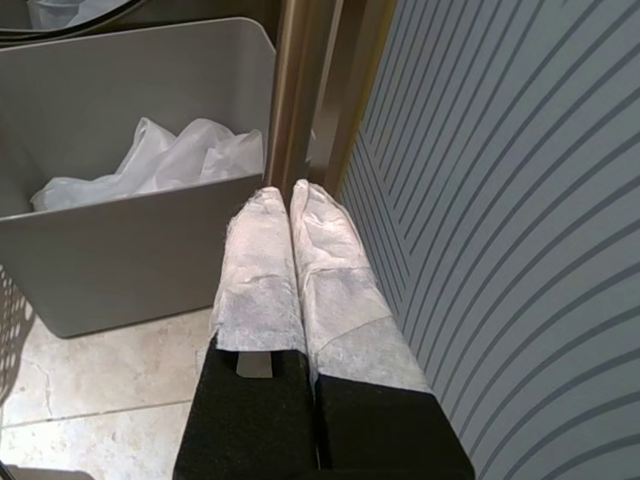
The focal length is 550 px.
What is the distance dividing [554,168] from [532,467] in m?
0.13

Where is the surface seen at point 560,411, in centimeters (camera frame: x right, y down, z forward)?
(9.0, 6.5, 22.6)

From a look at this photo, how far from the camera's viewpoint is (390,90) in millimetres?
349

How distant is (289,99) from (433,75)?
0.248 ft

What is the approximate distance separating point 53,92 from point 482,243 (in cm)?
60.7

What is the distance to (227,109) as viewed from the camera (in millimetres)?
790

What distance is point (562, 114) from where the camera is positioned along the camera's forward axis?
0.680ft

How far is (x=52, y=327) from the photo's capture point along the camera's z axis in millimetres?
682

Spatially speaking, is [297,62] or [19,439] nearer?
[297,62]

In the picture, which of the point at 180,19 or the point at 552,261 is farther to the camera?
the point at 180,19

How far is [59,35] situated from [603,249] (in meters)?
0.65

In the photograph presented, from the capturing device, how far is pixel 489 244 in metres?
0.26

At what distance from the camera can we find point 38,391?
2.226ft

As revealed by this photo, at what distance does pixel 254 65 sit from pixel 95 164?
0.28 metres

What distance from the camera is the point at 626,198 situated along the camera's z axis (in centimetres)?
18.5

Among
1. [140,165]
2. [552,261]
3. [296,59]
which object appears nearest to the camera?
[552,261]

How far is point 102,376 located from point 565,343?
0.63 metres

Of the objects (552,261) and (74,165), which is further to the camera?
(74,165)

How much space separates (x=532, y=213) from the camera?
230mm

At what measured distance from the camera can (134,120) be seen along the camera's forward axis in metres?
0.75

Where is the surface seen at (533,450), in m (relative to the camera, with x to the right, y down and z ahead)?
(0.087, 0.087, 0.246)

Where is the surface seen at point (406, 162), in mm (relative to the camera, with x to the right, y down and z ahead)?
(50, -46, 337)

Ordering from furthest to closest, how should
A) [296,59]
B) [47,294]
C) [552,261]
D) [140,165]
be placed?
[140,165] → [47,294] → [296,59] → [552,261]
